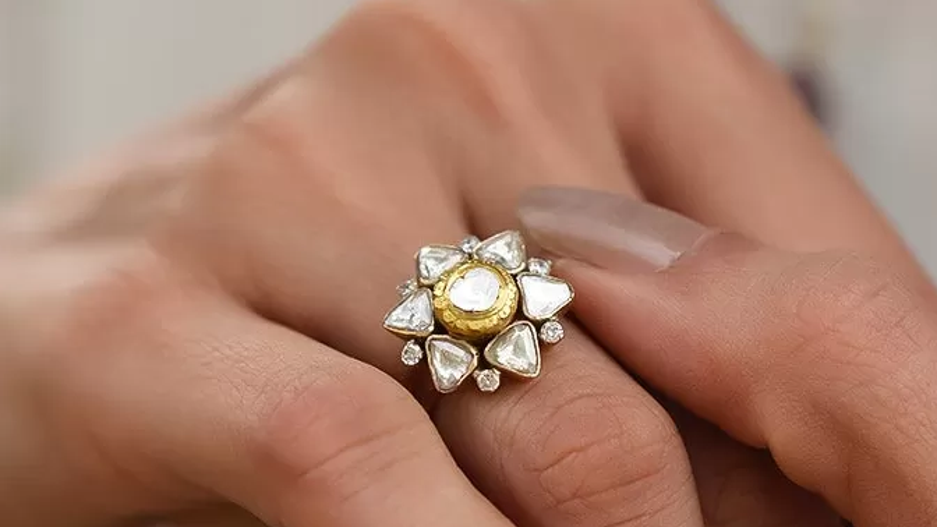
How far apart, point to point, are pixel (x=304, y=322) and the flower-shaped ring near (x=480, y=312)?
It's about 2.1 cm.

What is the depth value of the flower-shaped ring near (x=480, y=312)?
It's roughly 26.6 cm from the lens.

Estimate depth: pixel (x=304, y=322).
27.9 cm, roughly.

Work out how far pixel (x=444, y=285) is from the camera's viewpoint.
It's about 26.8 cm away.

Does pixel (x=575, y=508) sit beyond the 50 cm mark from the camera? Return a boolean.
False

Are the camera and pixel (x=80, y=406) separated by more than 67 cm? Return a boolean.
False

